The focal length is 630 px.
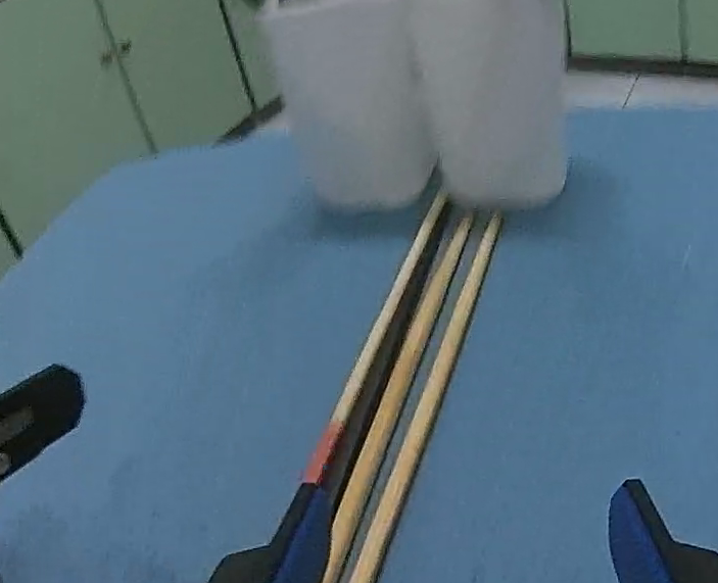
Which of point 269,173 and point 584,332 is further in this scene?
point 269,173

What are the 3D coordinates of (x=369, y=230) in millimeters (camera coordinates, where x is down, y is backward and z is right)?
(-31, -320, 5)

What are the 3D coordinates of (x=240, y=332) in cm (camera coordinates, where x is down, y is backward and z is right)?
(1.8, -27.9, -5.4)

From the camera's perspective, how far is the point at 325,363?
9.73 inches

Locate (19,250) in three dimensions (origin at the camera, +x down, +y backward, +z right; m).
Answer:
(-0.108, -1.366, -0.831)

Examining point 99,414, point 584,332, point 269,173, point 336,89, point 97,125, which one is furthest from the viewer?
point 97,125

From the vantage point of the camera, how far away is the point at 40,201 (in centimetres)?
139.3

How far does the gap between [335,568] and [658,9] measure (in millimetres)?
1839

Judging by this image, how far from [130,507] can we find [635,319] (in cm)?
20.3

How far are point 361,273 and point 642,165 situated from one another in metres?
0.164

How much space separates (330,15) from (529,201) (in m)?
0.133

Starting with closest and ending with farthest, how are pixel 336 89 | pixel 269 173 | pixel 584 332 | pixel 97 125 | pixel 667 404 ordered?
pixel 667 404
pixel 584 332
pixel 336 89
pixel 269 173
pixel 97 125

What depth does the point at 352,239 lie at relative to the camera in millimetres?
316

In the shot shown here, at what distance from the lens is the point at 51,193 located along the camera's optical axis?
1415mm

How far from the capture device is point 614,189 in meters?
0.296

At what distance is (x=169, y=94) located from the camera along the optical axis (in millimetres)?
1669

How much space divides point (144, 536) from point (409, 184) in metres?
0.214

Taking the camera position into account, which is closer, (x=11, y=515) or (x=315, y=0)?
(x=11, y=515)

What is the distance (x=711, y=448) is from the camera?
16.7 centimetres

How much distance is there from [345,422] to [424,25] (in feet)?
0.566

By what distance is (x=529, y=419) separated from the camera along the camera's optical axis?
197mm

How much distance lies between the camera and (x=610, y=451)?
17.8 cm

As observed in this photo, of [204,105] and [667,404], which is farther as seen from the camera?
[204,105]
